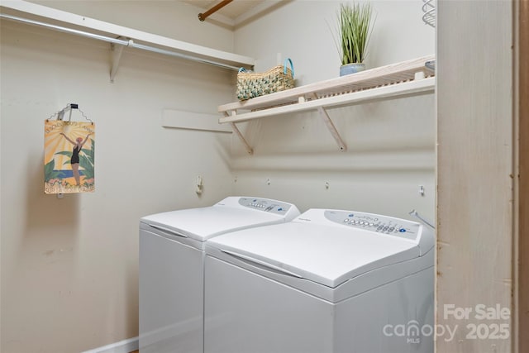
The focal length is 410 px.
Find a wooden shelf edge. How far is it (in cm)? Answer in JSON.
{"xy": [341, 100], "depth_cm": 181.2}
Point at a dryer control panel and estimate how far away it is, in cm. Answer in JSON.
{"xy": [376, 223], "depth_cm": 171.3}
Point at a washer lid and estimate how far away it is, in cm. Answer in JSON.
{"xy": [317, 248], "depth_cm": 145.7}
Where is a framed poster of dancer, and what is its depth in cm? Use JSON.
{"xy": [69, 156], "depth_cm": 201.4}
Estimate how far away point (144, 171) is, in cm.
246.1
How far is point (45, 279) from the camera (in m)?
2.142
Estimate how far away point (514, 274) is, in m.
0.824
